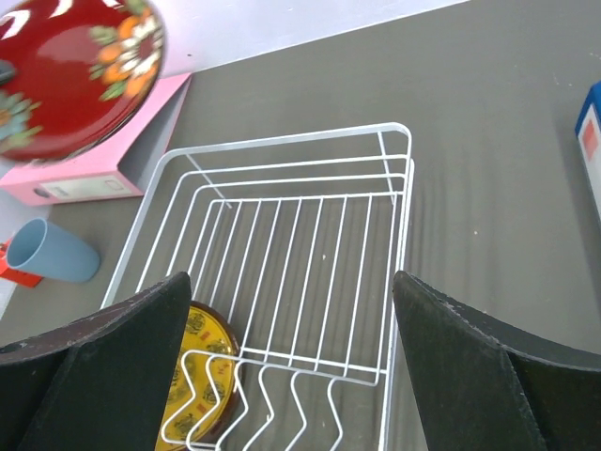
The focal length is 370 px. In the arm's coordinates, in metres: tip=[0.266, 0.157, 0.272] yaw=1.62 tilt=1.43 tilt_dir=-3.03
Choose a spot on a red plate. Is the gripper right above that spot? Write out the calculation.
Red plate: at (86, 56)
Where the gripper would land: (399, 376)
Error right in the image ≈ -0.159 m
Error up in the image ≈ 0.195 m
Image right, in the arm's axes = (cos(yaw), sin(yaw)) = (cos(1.62), sin(1.62)) = (-0.049, 0.999)
Image up, in the arm's axes = (-sin(yaw), cos(yaw)) = (-0.999, -0.049)
Move = error right × image right + error up × image up = -0.159 × (-0.049, 0.999) + 0.195 × (-0.999, -0.049) = (-0.187, -0.168) m
Goal = tip + move = (0.266, 0.157) + (-0.187, -0.168) = (0.079, -0.011) m
Length of the move = √((-0.187)² + (-0.168)²) = 0.251 m
Lined up (within 0.02 m)? 0.251 ≥ 0.02, so no
